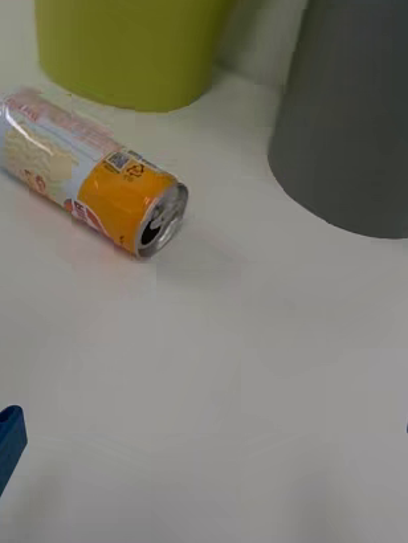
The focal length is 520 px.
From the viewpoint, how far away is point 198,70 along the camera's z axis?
0.45 metres

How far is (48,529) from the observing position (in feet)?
0.69

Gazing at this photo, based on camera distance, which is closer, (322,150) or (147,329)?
(147,329)

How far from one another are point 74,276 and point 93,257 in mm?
19

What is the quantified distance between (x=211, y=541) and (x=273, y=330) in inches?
5.04

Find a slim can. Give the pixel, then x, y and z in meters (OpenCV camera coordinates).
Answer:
(81,171), at (-0.071, -0.058, 0.303)

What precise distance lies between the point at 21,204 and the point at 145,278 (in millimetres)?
96

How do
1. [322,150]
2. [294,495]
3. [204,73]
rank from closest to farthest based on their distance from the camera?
[294,495] → [322,150] → [204,73]

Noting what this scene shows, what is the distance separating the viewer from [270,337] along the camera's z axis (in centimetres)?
31.0

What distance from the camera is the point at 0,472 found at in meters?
0.13

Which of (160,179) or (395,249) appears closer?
(160,179)

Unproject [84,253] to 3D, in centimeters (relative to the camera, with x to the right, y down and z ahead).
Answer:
(-7.3, -1.1, 32.0)

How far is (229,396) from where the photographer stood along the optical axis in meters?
0.28

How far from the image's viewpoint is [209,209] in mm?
380

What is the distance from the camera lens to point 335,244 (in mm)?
389

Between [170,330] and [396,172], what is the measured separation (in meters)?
0.20

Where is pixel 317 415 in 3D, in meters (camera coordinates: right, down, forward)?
(0.061, 0.078, 0.280)

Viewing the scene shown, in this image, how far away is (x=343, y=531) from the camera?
0.24 m
